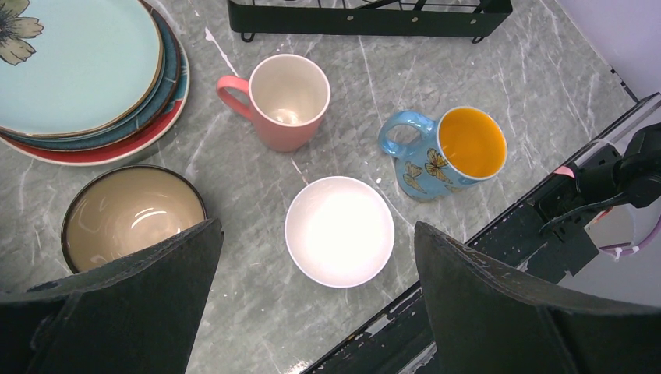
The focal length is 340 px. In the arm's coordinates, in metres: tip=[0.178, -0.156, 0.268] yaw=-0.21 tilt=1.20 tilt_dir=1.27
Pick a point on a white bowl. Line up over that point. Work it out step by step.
White bowl: at (338, 222)
Spot straight below the gripper: (271, 268)
Error right in the image ~ 0.071 m
Error up in the image ~ 0.051 m
Image right, in the arm's axes = (cos(yaw), sin(yaw)) = (cos(-0.21), sin(-0.21)) = (0.978, -0.208)
Image up, in the arm's axes = (-sin(yaw), cos(yaw)) = (0.208, 0.978)
Move = error right * image right + error up * image up = 0.071 * (0.978, -0.208) + 0.051 * (0.208, 0.978) = (0.080, 0.035) m
New position = tip + move = (0.178, -0.156) + (0.080, 0.035) = (0.258, -0.121) m
Distance to move = sqrt(0.080**2 + 0.035**2) = 0.087 m
Already lined up (within 0.02 m)? 0.087 >= 0.02, so no
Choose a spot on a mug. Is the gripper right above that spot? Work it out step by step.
Mug: at (285, 89)
Spot straight below the gripper: (271, 268)
Error right in the image ~ -0.002 m
Error up in the image ~ 0.197 m
Image right, in the arm's axes = (cos(yaw), sin(yaw)) = (cos(-0.21), sin(-0.21)) = (0.978, -0.208)
Image up, in the arm's axes = (-sin(yaw), cos(yaw)) = (0.208, 0.978)
Move = error right * image right + error up * image up = -0.002 * (0.978, -0.208) + 0.197 * (0.208, 0.978) = (0.039, 0.193) m
New position = tip + move = (0.178, -0.156) + (0.039, 0.193) = (0.217, 0.037) m
Distance to move = sqrt(0.039**2 + 0.193**2) = 0.197 m
Lined up (within 0.02 m)? 0.197 >= 0.02, so no
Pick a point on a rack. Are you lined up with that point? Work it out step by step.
Rack: at (329, 17)
Spot straight below the gripper: (271, 268)
Error right in the image ~ 0.051 m
Error up in the image ~ 0.323 m
Image right, in the arm's axes = (cos(yaw), sin(yaw)) = (cos(-0.21), sin(-0.21)) = (0.978, -0.208)
Image up, in the arm's axes = (-sin(yaw), cos(yaw)) = (0.208, 0.978)
Move = error right * image right + error up * image up = 0.051 * (0.978, -0.208) + 0.323 * (0.208, 0.978) = (0.117, 0.305) m
New position = tip + move = (0.178, -0.156) + (0.117, 0.305) = (0.295, 0.149) m
Distance to move = sqrt(0.117**2 + 0.305**2) = 0.327 m
Lined up (within 0.02 m)? 0.327 >= 0.02, so no
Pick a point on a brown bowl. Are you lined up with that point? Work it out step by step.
Brown bowl: at (139, 204)
Spot straight below the gripper: (271, 268)
Error right in the image ~ -0.142 m
Error up in the image ~ 0.057 m
Image right, in the arm's axes = (cos(yaw), sin(yaw)) = (cos(-0.21), sin(-0.21)) = (0.978, -0.208)
Image up, in the arm's axes = (-sin(yaw), cos(yaw)) = (0.208, 0.978)
Move = error right * image right + error up * image up = -0.142 * (0.978, -0.208) + 0.057 * (0.208, 0.978) = (-0.127, 0.085) m
New position = tip + move = (0.178, -0.156) + (-0.127, 0.085) = (0.051, -0.071) m
Distance to move = sqrt((-0.127)**2 + 0.085**2) = 0.153 m
Lined up (within 0.02 m)? 0.153 >= 0.02, so no
